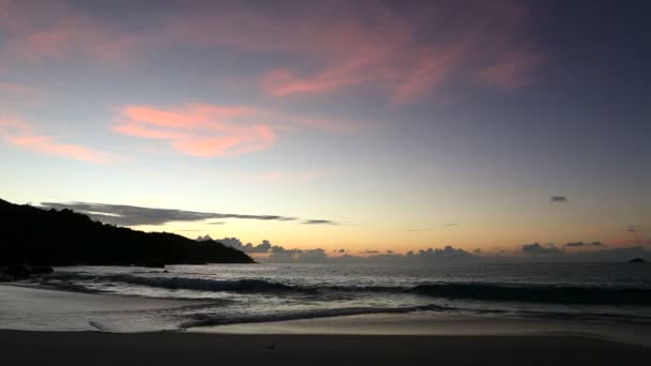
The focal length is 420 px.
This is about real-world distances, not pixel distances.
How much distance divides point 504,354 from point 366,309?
1022cm

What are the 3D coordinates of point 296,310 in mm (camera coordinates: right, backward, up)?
(-1292, -18438, -5612)

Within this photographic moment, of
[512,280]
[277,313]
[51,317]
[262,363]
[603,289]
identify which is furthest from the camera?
[512,280]

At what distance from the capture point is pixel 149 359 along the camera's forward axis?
820 cm

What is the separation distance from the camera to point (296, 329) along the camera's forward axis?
1316cm

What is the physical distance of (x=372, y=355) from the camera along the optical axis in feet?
29.1

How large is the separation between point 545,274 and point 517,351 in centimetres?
5506

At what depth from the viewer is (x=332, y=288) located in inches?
1305

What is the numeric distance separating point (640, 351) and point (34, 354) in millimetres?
13139

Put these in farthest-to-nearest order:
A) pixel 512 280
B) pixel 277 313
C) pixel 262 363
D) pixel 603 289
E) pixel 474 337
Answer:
pixel 512 280 → pixel 603 289 → pixel 277 313 → pixel 474 337 → pixel 262 363

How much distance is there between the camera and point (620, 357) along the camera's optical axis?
9.12 meters

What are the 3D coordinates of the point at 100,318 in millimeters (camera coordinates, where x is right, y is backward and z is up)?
(-7708, -14375, -4632)

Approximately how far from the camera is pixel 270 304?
21391 mm

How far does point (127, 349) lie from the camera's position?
8.98 metres

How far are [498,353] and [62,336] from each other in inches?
404

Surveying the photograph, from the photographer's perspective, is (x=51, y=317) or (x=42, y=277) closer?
(x=51, y=317)

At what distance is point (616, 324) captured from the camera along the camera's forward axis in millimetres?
15492

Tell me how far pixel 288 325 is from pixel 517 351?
7205 mm

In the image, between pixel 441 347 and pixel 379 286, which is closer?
pixel 441 347

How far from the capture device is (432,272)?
223ft

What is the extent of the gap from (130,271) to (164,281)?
38465 millimetres

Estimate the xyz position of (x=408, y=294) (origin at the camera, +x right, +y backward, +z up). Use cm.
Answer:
(561, -2841, -756)

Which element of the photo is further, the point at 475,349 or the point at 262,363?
the point at 475,349
